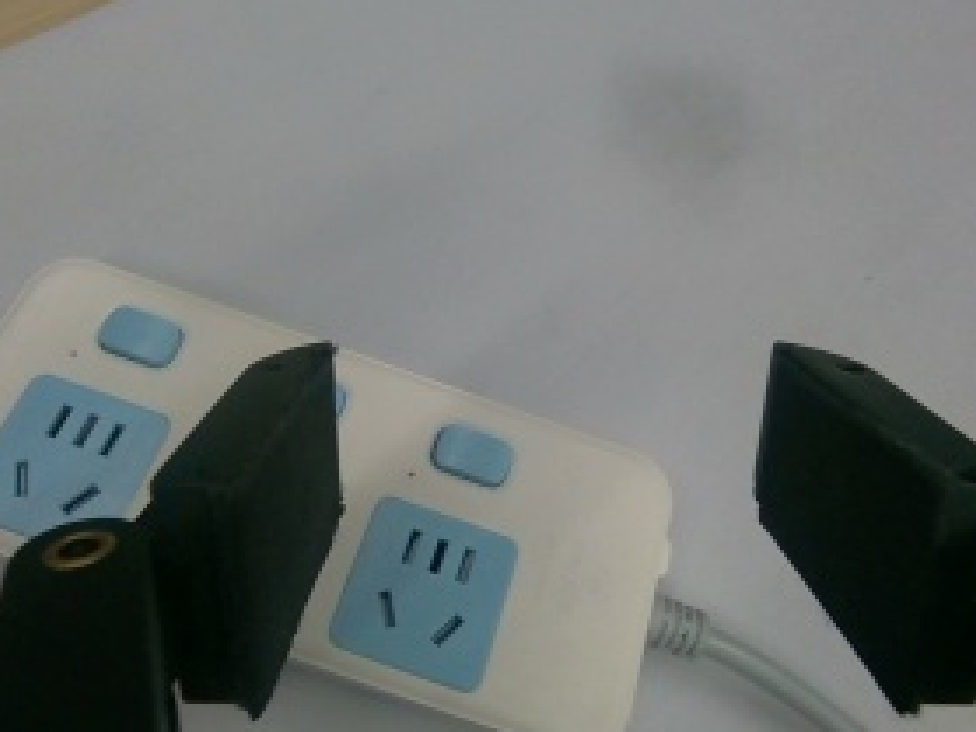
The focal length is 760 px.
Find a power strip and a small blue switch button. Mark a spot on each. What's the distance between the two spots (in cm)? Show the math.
Power strip: at (481, 607), depth ≈ 16.6 cm
Small blue switch button: at (141, 337), depth ≈ 18.0 cm
Offset across the image ≈ 10.0 cm
Depth offset = 18.0 − 16.6 = 1.4 cm
Straight-line distance = √(offset across the image² + depth offset²) = √(10.0² + 1.4²) = 10.1 cm
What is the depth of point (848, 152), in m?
0.283
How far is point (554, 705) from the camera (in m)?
0.160
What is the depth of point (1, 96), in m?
0.238
